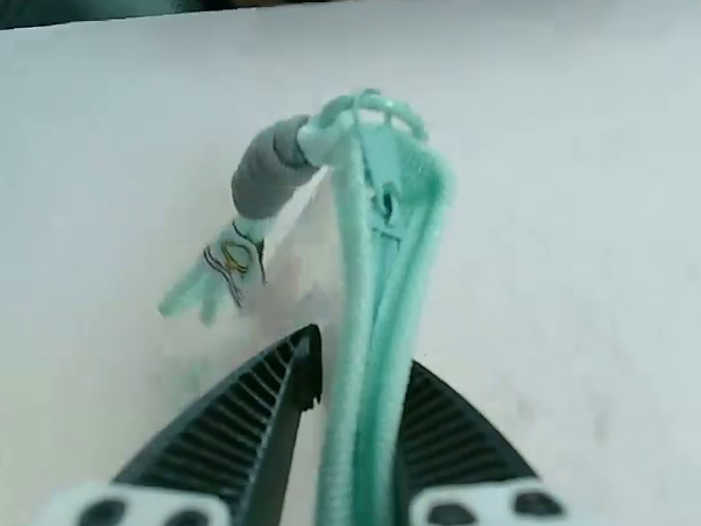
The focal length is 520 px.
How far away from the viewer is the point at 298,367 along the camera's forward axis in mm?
121

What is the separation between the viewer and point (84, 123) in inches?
13.21

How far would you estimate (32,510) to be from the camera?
28.9cm

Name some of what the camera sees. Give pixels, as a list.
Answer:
- pen (268,177)

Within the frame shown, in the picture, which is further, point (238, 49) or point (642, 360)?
point (238, 49)

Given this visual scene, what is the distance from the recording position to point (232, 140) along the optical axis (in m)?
0.312

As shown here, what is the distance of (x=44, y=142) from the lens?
1.110ft

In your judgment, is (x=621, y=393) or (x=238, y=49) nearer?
(x=621, y=393)

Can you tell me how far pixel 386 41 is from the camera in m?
0.305

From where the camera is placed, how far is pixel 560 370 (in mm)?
251

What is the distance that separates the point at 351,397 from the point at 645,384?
19.6cm

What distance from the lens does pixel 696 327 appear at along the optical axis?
0.800 ft

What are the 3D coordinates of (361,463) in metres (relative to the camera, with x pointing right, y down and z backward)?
(0.002, 0.040, -0.103)

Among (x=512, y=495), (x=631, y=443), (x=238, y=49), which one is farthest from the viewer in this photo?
(x=238, y=49)

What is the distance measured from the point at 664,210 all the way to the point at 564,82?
0.277 ft

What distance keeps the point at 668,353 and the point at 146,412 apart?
0.266 meters

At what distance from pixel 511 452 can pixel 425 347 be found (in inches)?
6.90

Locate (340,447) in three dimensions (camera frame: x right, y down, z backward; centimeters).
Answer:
(-0.2, 3.7, -10.4)
